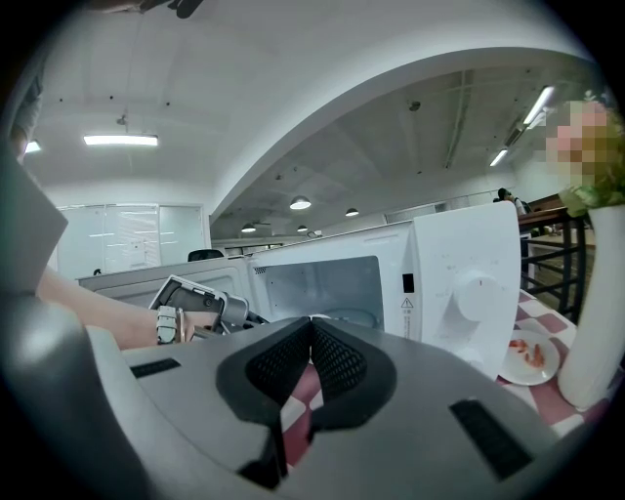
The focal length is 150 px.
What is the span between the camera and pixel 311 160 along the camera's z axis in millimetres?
3496

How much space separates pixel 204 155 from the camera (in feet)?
8.78

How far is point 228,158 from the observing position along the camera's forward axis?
227.6 centimetres

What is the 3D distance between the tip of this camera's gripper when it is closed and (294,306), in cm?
36.8

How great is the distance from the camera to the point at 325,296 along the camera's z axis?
1.733 feet

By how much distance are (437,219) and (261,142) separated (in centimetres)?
210.1

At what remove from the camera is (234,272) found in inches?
11.99

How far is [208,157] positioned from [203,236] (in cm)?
192.7

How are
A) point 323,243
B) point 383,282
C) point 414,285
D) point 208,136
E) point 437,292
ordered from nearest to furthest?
point 437,292 < point 414,285 < point 383,282 < point 323,243 < point 208,136

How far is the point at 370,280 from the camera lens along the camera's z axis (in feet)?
1.42

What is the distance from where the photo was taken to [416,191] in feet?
15.58

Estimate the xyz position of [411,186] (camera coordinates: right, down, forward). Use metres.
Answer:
(3.733, -2.374, 4.822)

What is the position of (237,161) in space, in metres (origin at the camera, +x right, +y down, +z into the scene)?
(-1.225, -1.378, 2.004)

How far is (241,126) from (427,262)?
10.220 ft

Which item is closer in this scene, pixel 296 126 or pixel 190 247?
pixel 296 126

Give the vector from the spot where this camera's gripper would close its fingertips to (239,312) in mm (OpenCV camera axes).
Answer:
(-76, 18, 38)

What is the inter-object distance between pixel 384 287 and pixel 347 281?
0.32 metres

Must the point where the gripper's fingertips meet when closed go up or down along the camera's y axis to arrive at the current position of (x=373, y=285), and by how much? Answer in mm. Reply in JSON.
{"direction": "down", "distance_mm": 63}

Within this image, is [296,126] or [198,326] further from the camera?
[296,126]

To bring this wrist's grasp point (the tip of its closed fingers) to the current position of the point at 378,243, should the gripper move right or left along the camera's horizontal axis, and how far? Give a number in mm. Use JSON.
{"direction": "right", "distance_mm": 83}

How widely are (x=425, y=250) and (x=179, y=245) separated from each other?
11.943ft

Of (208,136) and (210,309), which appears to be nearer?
(210,309)

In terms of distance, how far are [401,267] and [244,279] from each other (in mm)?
315

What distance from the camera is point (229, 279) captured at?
0.30m

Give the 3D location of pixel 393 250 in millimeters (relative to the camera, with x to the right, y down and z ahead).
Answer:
(90, 3, 157)

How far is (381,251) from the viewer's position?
0.17 meters

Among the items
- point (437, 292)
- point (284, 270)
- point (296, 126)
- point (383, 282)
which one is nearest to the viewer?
point (437, 292)
